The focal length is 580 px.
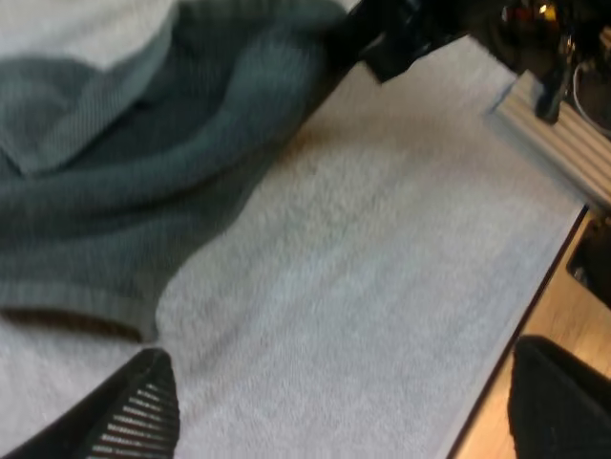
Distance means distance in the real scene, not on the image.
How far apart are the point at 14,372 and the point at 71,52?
0.225m

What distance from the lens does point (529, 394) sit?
9.2 cm

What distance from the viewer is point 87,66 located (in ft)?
1.329

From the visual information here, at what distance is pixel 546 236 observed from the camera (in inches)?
19.82

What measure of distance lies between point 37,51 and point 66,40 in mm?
22

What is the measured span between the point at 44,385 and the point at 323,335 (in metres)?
0.164

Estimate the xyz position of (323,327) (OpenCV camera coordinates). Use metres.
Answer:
(0.004, 0.057, 0.382)

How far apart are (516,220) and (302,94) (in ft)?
0.754

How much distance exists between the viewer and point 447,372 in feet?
1.320

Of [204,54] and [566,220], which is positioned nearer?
[204,54]

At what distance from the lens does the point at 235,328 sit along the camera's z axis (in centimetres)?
35.8

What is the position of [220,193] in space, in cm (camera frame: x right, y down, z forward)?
(-6.5, -3.1, 39.0)

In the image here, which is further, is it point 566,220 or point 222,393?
point 566,220

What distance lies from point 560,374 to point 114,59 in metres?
0.407

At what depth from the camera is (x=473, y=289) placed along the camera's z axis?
0.446 metres

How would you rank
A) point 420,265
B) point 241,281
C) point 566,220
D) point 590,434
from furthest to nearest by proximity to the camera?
point 566,220
point 420,265
point 241,281
point 590,434

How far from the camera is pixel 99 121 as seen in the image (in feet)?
1.235

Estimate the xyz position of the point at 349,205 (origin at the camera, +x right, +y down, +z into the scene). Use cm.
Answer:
(2.4, -2.6, 43.7)

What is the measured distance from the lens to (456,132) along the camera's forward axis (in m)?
0.522

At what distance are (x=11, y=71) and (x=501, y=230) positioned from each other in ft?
1.253

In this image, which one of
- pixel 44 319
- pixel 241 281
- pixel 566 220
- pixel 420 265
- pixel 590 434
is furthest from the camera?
pixel 566 220

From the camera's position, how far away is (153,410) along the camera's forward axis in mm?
90

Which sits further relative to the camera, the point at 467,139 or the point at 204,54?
the point at 467,139
